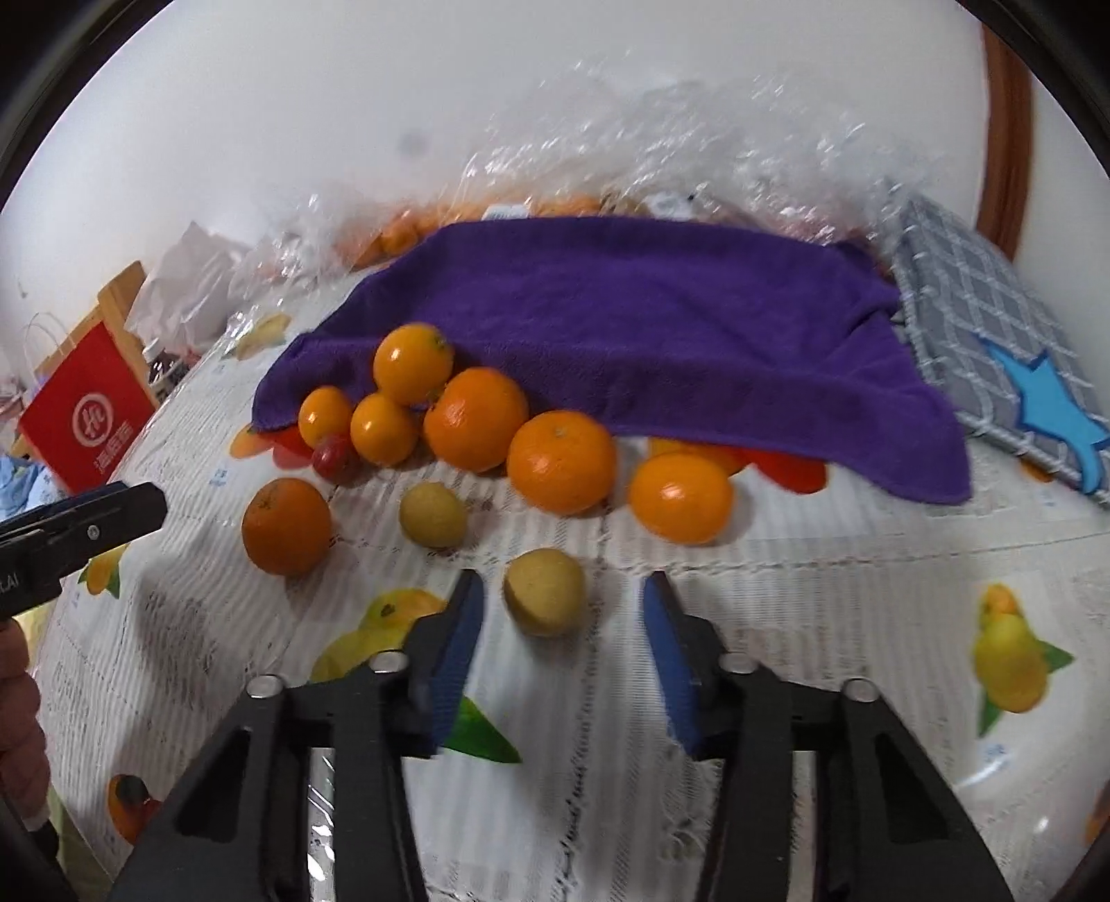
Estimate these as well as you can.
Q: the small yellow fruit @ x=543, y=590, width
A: 2.5 centimeters.
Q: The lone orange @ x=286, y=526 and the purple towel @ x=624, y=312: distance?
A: 21.6 centimeters.
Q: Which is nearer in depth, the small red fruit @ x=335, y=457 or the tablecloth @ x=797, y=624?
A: The tablecloth.
